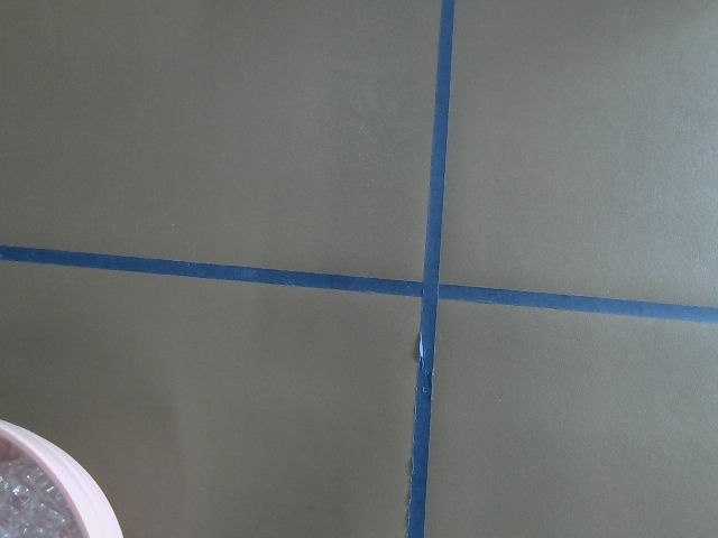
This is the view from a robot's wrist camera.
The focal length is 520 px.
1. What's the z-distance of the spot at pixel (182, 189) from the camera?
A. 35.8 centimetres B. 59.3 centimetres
A
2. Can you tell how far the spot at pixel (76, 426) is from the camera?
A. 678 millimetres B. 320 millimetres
B
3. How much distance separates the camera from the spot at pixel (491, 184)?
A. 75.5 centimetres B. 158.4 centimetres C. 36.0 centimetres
C
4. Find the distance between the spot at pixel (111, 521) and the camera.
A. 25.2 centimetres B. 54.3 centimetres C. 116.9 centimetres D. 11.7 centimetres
A
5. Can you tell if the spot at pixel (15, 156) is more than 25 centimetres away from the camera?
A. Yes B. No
A
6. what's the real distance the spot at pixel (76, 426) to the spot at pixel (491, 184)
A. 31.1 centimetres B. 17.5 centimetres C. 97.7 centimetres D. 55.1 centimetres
A
